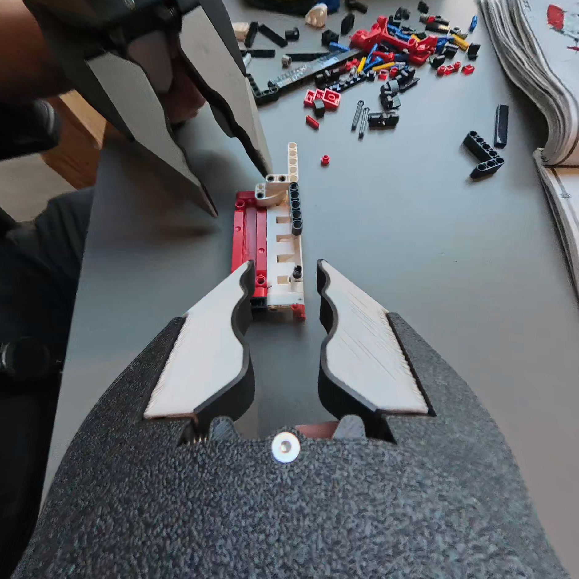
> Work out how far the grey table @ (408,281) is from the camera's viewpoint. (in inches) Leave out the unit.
6.7
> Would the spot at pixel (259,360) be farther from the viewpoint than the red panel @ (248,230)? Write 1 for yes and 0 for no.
0
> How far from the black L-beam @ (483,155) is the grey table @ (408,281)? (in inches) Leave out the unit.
5.0
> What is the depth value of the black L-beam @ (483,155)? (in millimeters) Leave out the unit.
198
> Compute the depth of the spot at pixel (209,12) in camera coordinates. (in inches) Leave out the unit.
5.7
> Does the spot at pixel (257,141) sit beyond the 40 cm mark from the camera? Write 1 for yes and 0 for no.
0
